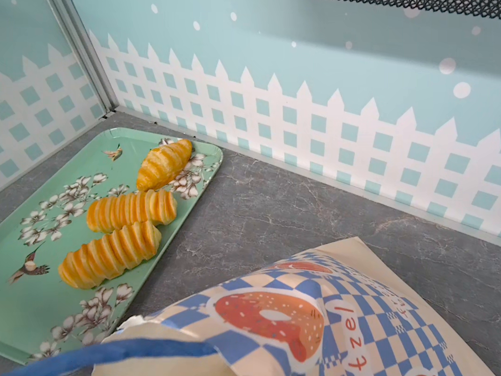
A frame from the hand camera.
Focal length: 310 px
(1) Suppose the loaf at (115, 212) gets nudged to the right in the picture; would it end up more centred?
a) yes b) no
Solution: a)
(2) Is the yellow-orange croissant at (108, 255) neither right of the centre nor in the exact middle of the photo?
a) yes b) no
Solution: a)
